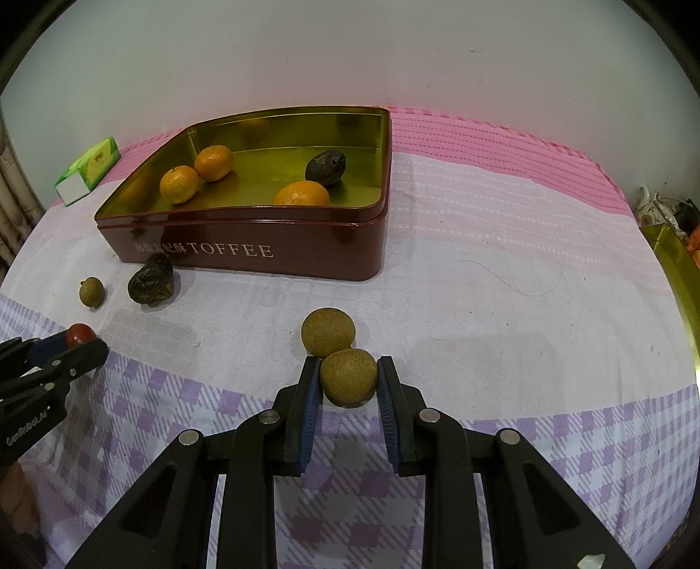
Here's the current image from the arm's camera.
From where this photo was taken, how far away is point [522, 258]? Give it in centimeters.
roughly 16.9 centimeters

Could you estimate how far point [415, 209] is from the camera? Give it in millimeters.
roughly 196 millimeters

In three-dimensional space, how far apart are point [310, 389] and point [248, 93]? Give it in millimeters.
roughly 457 millimeters

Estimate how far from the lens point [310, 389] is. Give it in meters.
roughly 0.097 meters

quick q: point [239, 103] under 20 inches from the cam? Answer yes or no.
yes

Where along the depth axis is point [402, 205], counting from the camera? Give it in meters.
roughly 0.199 meters

